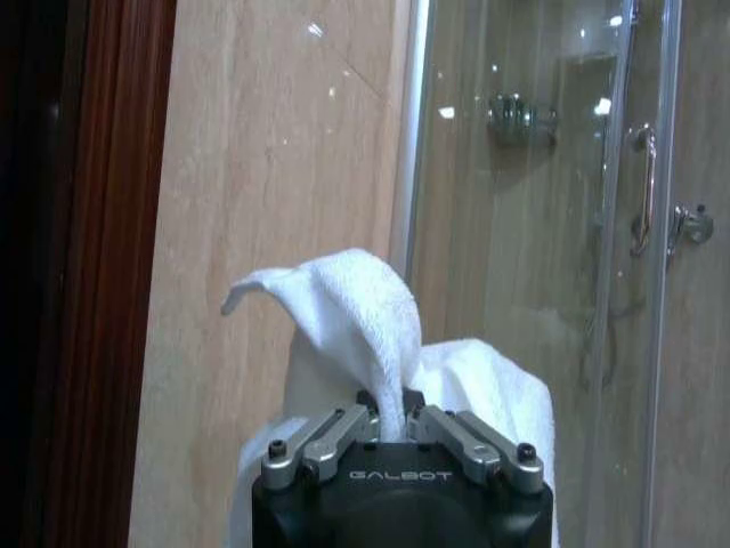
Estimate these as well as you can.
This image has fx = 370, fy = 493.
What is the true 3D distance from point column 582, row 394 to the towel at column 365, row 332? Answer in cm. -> I get 57.6 cm.
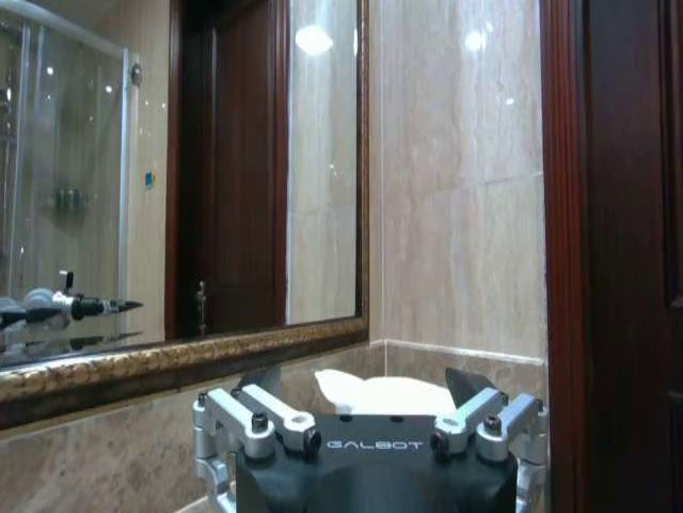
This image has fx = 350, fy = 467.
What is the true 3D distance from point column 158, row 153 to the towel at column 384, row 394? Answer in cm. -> I get 161.2 cm.
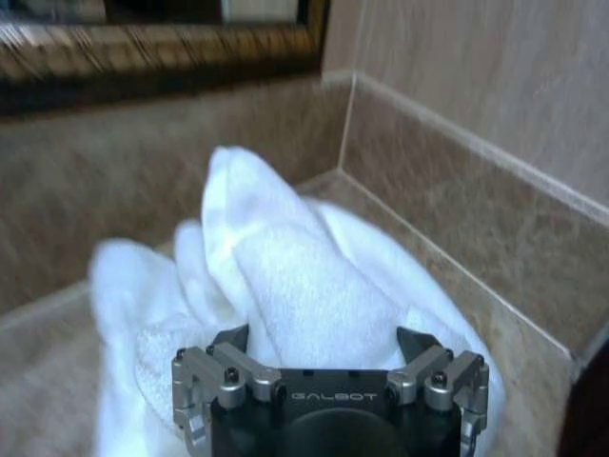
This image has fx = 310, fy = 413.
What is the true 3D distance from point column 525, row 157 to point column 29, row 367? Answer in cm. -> I get 50.4 cm.
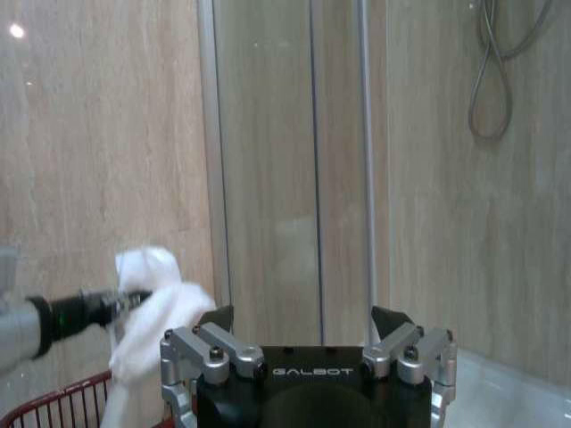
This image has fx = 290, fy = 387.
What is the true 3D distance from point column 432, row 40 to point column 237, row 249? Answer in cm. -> I get 94.0 cm.
